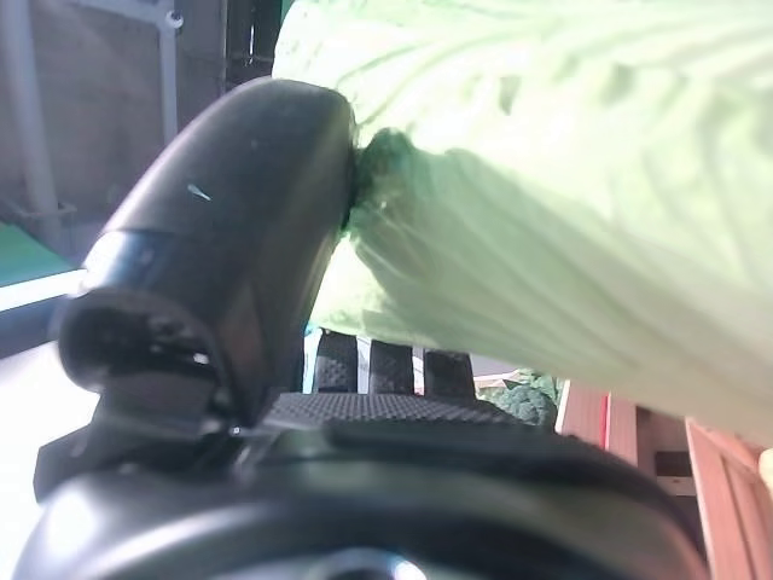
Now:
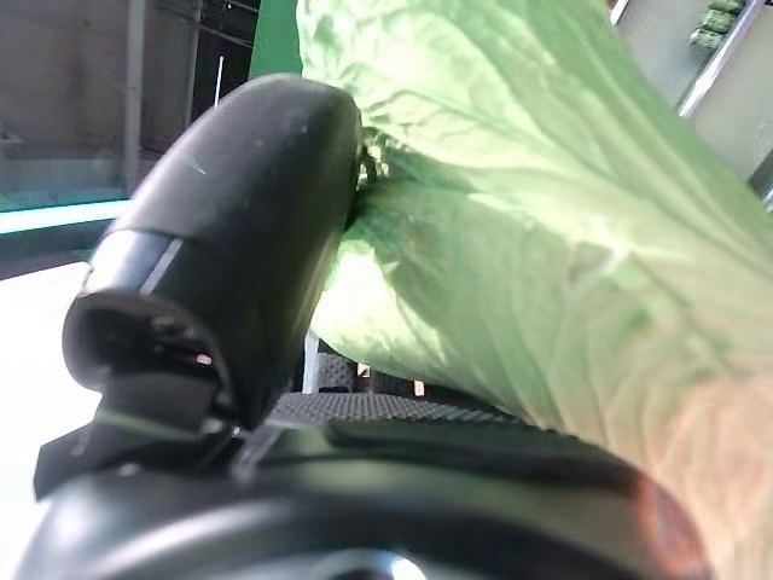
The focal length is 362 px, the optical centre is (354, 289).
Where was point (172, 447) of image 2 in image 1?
on the gripper
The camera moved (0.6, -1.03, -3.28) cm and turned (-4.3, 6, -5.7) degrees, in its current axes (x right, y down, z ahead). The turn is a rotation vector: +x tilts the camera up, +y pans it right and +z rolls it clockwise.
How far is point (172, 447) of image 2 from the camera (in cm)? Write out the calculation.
Same point in image 1: it moves with the camera, so can't triangulate
Estimated depth: about 5.0 cm
